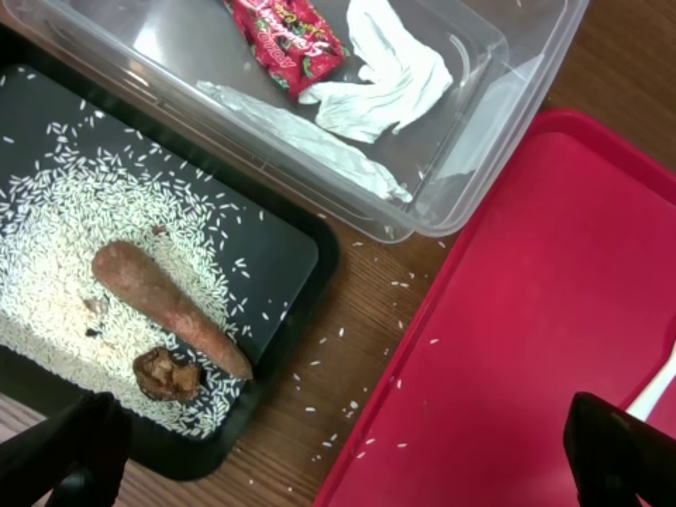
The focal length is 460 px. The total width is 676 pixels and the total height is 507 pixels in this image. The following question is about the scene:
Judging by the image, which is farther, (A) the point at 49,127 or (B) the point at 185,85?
(A) the point at 49,127

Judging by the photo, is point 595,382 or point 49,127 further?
point 595,382

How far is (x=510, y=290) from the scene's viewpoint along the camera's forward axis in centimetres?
34.9

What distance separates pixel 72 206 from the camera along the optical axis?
12.08 inches

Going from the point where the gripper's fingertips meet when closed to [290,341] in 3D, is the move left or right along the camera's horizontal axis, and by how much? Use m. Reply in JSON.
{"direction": "left", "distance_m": 0.034}

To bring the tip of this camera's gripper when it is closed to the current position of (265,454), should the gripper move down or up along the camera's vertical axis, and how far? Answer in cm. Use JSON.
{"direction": "down", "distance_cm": 10.8}

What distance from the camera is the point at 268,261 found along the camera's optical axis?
0.325 m

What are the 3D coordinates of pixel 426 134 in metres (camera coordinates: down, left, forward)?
(-0.088, -0.066, 0.338)

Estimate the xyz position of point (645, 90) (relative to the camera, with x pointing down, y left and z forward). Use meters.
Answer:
(-0.136, -0.257, 0.372)

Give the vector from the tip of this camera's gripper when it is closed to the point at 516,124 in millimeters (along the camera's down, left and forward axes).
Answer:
(-104, -95, 150)

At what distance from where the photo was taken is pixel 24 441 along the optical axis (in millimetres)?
71

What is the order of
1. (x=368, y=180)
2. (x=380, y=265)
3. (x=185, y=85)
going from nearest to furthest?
(x=185, y=85)
(x=368, y=180)
(x=380, y=265)

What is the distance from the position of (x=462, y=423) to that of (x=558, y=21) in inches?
10.85

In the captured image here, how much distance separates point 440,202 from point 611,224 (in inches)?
7.02

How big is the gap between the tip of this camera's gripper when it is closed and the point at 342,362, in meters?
0.243

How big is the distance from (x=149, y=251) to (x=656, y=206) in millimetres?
397

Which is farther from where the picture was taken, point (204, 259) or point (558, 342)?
point (558, 342)

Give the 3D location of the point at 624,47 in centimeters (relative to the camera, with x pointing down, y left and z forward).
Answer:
(-17.1, -23.8, 37.0)

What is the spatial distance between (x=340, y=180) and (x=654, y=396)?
1.022 ft

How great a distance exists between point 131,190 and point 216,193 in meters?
0.056

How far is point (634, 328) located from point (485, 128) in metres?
0.218

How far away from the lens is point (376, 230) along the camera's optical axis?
336 mm

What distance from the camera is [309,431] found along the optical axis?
1.079 feet

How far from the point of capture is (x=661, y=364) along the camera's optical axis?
0.365 meters

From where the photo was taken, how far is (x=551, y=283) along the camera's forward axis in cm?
35.4

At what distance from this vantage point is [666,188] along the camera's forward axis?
0.363 m

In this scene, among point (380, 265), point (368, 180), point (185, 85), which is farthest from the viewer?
point (380, 265)
